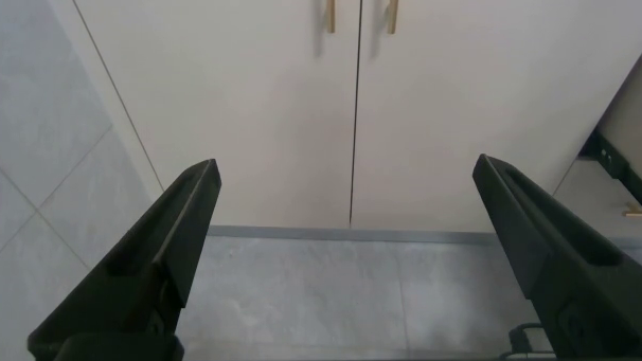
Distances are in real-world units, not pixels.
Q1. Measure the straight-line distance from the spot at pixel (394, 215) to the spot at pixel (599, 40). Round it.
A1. 46 cm

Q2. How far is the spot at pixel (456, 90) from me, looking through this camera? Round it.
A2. 55 cm

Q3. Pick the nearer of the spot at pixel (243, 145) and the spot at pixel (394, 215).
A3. the spot at pixel (243, 145)

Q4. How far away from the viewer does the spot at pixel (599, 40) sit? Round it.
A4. 48 cm

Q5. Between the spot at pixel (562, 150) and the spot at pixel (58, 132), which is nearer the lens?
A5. the spot at pixel (58, 132)

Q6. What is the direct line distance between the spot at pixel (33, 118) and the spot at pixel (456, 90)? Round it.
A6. 63 cm

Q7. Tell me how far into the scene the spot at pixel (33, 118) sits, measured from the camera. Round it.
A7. 48 cm

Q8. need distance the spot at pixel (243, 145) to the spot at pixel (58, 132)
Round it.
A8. 29 cm

